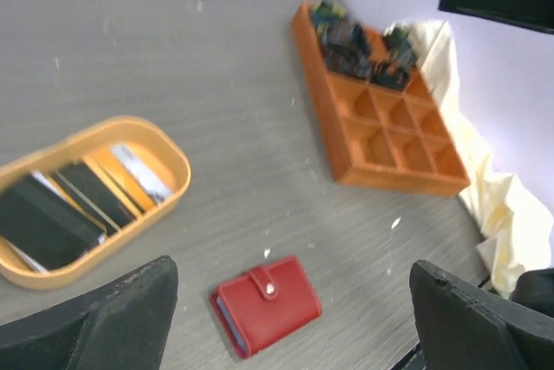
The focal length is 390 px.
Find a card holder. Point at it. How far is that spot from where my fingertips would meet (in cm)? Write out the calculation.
Where the fingertips would meet: at (292, 265), depth ≈ 14.9 cm
Card holder: at (268, 305), depth ≈ 40.0 cm
Ahead = object depth − fingertip depth = 40.0 − 14.9 = 25.1 cm
Right of the fingertips ≈ -2.8 cm
Down from the fingertips ≈ 7.1 cm
Straight-line distance = √(ahead² + right² + down²) = √(25.1² + (-2.8)² + 7.1²) = 26.2 cm
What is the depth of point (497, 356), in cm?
8.3
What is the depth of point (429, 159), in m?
0.634
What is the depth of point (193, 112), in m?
0.496
